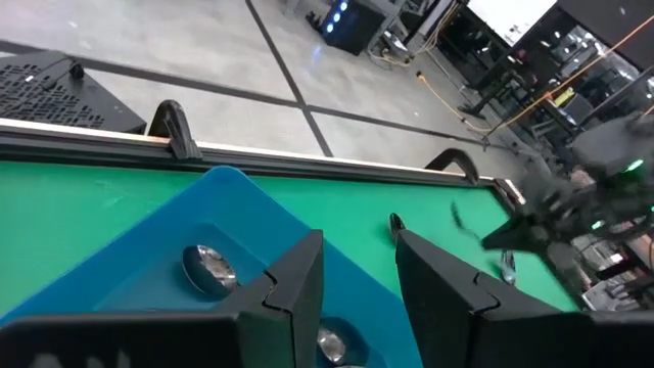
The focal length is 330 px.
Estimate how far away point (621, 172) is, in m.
0.337
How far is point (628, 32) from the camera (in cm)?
356.7
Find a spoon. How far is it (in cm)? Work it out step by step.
Position in the image: (209, 272)
Endpoints: (191, 283), (223, 258)
Size in pixels = √((223 - 191)² + (283 - 258)²) = 41 px
Actual size ≈ 3.1 cm
Distance from the camera = focal length · actual size / size in pixels = 330 · 3.1 / 41 = 25.0 cm
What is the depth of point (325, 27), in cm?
308.6
